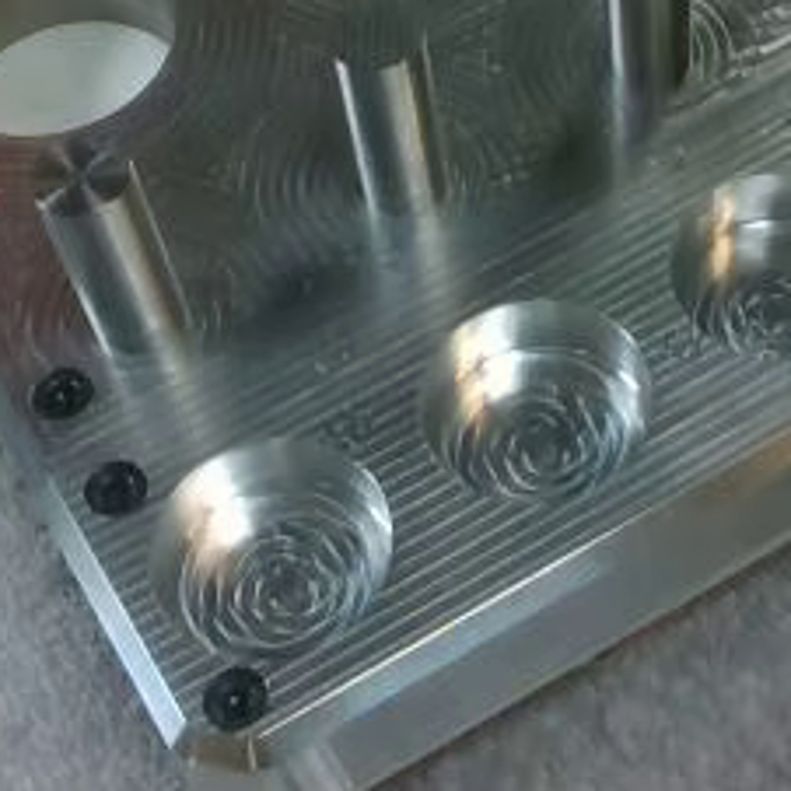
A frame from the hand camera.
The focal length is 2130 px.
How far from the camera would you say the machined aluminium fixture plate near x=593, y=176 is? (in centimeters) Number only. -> 39.7
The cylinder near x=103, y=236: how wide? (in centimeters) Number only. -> 1.7
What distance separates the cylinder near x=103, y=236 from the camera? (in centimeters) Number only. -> 35.0
